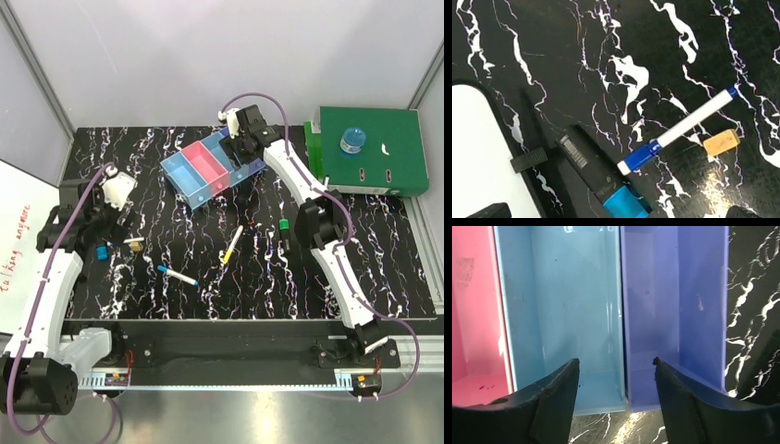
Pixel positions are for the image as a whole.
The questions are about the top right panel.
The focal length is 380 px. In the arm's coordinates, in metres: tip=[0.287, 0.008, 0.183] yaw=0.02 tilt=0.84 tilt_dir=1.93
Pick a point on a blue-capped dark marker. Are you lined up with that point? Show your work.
Blue-capped dark marker: pixel (601, 182)
Where the gripper would land if it went straight down: (695, 171)
Offset right in the image ≈ -0.076 m
Offset up in the image ≈ -0.011 m
Image right, in the arm's axes = (cos(yaw), sin(yaw)) = (cos(0.02), sin(0.02)) = (1.000, 0.020)
Image up, in the arm's axes = (-sin(yaw), cos(yaw)) = (-0.020, 1.000)
Move = offset right × image right + offset up × image up = -0.076 × (1.000, 0.020) + (-0.011) × (-0.020, 1.000) = (-0.076, -0.013) m
Goal = tip + move = (0.287, 0.008) + (-0.076, -0.013) = (0.211, -0.005) m
Distance to move = √((-0.076)² + (-0.013)²) = 0.077 m
Lined up (within 0.02 m)? 0.077 ≥ 0.02, so no
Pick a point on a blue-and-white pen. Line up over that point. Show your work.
Blue-and-white pen: pixel (680, 130)
Where the gripper would land if it went straight down: (695, 171)
Offset right in the image ≈ -0.011 m
Offset up in the image ≈ 0.033 m
Image right, in the arm's axes = (cos(yaw), sin(yaw)) = (cos(0.02), sin(0.02)) = (1.000, 0.020)
Image up, in the arm's axes = (-sin(yaw), cos(yaw)) = (-0.020, 1.000)
Move = offset right × image right + offset up × image up = -0.011 × (1.000, 0.020) + 0.033 × (-0.020, 1.000) = (-0.012, 0.033) m
Goal = tip + move = (0.287, 0.008) + (-0.012, 0.033) = (0.275, 0.041) m
Distance to move = √((-0.012)² + 0.033²) = 0.035 m
Lined up before the move (within 0.02 m)? 0.035 ≥ 0.02, so no
